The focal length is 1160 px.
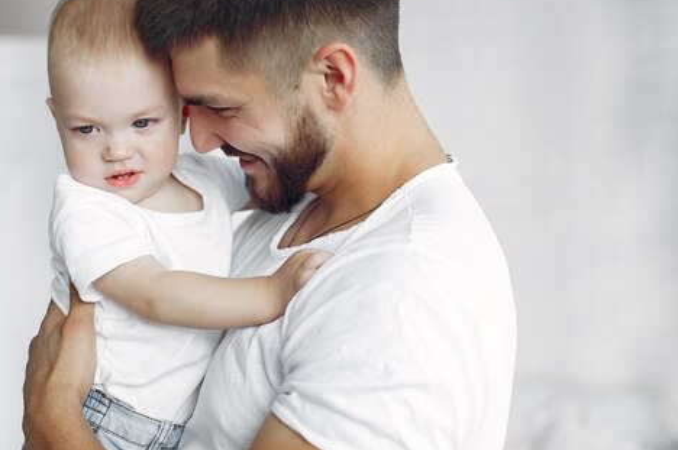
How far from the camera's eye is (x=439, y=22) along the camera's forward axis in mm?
3287

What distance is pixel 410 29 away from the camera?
3.32m

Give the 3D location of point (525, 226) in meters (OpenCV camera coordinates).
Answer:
(0.52, 0.00, 3.27)

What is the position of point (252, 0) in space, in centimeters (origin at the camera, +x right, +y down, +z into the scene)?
(-9, -24, 122)

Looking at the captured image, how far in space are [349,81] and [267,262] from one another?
24 centimetres

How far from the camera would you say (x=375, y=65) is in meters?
1.28

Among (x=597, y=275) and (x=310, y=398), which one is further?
(x=597, y=275)

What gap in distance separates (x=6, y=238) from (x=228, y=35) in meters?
2.22

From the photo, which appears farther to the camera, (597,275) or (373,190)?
(597,275)

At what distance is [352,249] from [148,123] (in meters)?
0.36

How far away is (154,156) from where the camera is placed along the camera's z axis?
1373mm

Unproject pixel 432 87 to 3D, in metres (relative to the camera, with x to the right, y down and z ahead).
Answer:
(0.27, -0.39, 3.33)

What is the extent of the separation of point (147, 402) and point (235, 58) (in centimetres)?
43

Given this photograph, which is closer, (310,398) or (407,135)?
(310,398)

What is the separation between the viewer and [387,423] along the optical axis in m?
1.02

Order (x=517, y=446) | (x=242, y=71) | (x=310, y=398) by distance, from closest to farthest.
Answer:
1. (x=310, y=398)
2. (x=242, y=71)
3. (x=517, y=446)

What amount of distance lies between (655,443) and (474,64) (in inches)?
44.8

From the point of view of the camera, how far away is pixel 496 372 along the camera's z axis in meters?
1.11

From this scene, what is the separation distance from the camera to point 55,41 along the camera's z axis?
1340 mm

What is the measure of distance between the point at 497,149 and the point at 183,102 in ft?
6.50

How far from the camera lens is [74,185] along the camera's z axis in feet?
4.49

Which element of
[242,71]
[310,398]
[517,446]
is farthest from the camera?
[517,446]

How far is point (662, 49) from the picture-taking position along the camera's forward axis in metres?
3.06
